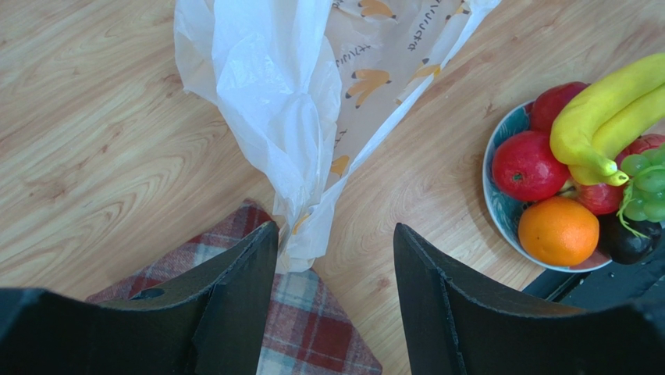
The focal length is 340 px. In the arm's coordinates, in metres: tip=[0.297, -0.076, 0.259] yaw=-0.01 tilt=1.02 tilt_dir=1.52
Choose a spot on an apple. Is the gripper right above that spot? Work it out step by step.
Apple: pixel (599, 197)
Spot straight below the gripper: (321, 236)
Offset right in the picture ≈ 0.294 m
Offset up in the picture ≈ 0.044 m
Picture right, in the arm's axes = (cos(yaw), sin(yaw)) = (cos(-0.01), sin(-0.01)) = (1.000, -0.010)
Picture up, in the arm's axes = (-sin(yaw), cos(yaw)) = (0.010, 1.000)
Move = offset right × picture right + offset up × picture up = 0.294 × (1.000, -0.010) + 0.044 × (0.010, 1.000) = (0.294, 0.041) m
Goal = tip + move = (0.297, -0.076) + (0.294, 0.041) = (0.591, -0.035) m
Distance to move = √(0.294² + 0.041²) = 0.297 m
Lined up (within 0.02 m)? 0.297 ≥ 0.02, so no
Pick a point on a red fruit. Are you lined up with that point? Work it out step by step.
Red fruit: pixel (529, 175)
Spot straight below the gripper: (321, 236)
Offset right in the picture ≈ 0.214 m
Offset up in the picture ≈ 0.065 m
Picture right, in the arm's axes = (cos(yaw), sin(yaw)) = (cos(-0.01), sin(-0.01)) = (1.000, -0.010)
Picture up, in the arm's axes = (-sin(yaw), cos(yaw)) = (0.010, 1.000)
Move = offset right × picture right + offset up × picture up = 0.214 × (1.000, -0.010) + 0.065 × (0.010, 1.000) = (0.215, 0.063) m
Goal = tip + move = (0.297, -0.076) + (0.215, 0.063) = (0.512, -0.013) m
Distance to move = √(0.215² + 0.063²) = 0.224 m
Lined up (within 0.02 m)? 0.224 ≥ 0.02, so no
